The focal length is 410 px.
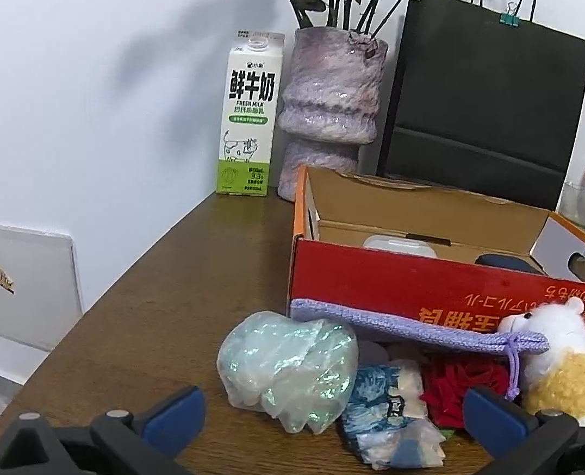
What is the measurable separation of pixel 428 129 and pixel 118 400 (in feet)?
1.551

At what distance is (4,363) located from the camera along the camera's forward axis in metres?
0.975

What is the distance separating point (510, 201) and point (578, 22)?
1.262 ft

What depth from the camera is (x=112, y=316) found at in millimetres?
279

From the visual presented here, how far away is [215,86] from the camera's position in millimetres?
633

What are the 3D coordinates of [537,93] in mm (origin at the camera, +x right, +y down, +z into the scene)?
(324, -208, 457)

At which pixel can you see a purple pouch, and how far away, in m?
(410, 327), 0.188 m

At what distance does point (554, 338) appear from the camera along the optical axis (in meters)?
0.199

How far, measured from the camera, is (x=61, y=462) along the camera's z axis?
6.4 cm

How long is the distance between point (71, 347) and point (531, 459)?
26.8 centimetres

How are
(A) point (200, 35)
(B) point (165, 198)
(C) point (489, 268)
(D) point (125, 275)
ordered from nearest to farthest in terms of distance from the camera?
(C) point (489, 268)
(D) point (125, 275)
(A) point (200, 35)
(B) point (165, 198)

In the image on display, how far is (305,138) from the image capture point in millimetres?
522

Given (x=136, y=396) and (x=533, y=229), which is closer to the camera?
(x=136, y=396)

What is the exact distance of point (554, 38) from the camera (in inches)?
16.79

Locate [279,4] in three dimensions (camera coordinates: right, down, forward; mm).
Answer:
(-29, -374, 574)

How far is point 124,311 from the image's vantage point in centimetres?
28.6

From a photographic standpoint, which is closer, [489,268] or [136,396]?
[136,396]

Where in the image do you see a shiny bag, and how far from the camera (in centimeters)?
(290, 371), 17.4 centimeters

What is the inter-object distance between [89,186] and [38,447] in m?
0.755
